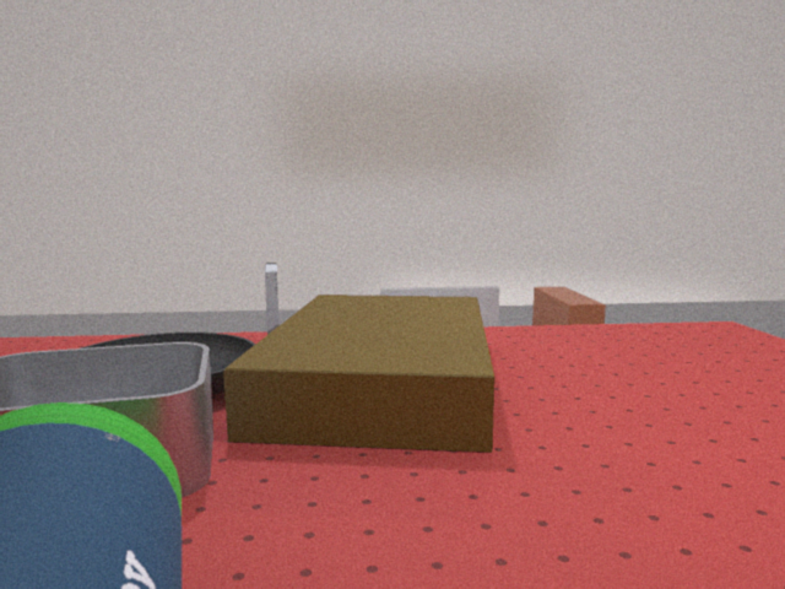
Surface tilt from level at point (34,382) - 90 degrees
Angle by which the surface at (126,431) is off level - 40 degrees
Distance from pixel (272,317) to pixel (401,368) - 16.7 cm
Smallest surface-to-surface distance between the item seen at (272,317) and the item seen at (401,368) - 1.5 cm
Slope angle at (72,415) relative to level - 12 degrees
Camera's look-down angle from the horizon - 10 degrees
